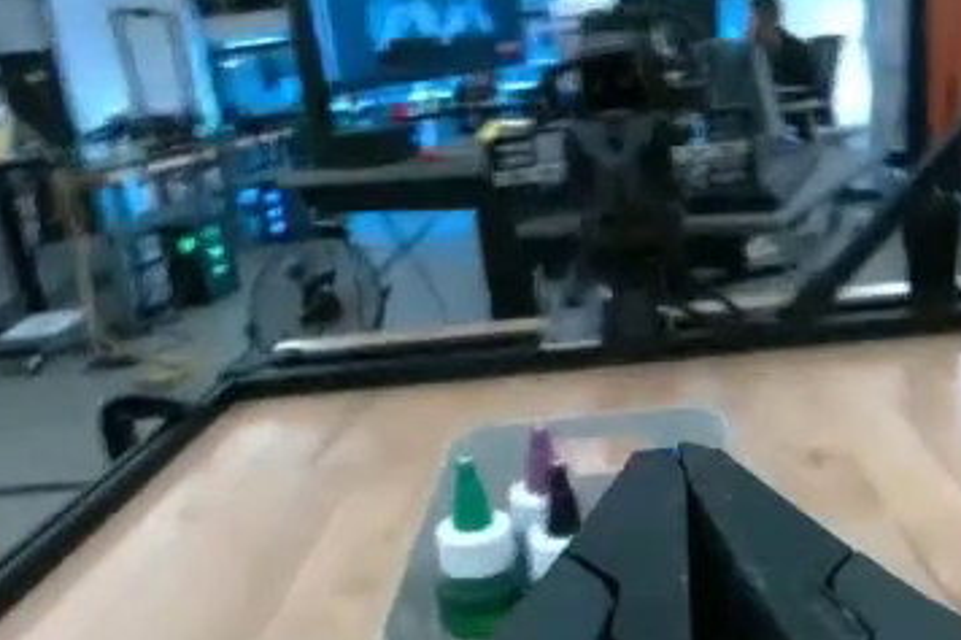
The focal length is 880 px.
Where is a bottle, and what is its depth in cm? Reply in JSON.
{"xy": [481, 587], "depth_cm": 30.9}
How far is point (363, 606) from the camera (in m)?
0.456
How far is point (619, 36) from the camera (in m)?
0.611
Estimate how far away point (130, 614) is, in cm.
47.2
